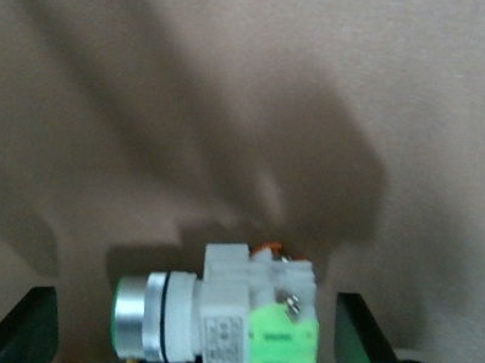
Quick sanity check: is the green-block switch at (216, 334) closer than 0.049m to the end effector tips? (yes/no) yes
